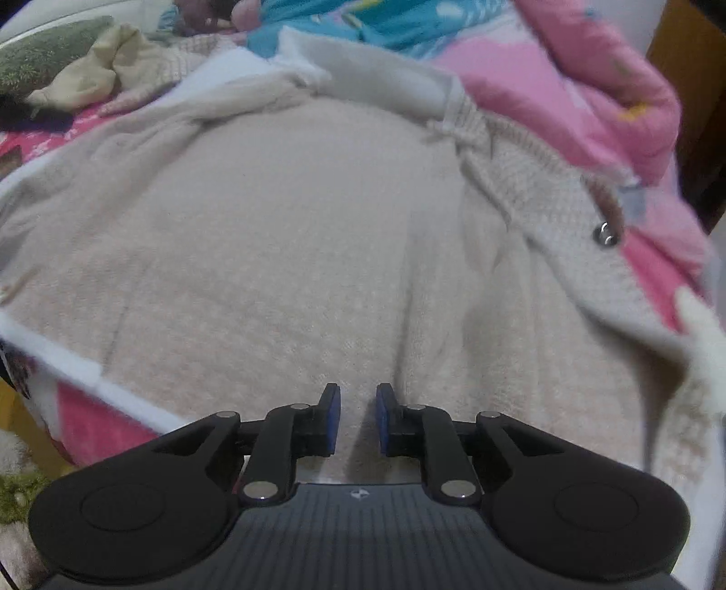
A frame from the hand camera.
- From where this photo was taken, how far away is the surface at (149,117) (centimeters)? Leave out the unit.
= 28
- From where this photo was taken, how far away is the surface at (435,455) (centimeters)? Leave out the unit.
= 7
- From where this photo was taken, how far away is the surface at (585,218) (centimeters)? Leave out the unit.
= 26
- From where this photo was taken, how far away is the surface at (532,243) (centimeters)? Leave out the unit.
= 26
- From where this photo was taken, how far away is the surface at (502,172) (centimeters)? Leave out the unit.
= 34
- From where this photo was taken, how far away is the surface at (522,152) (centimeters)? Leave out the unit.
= 35
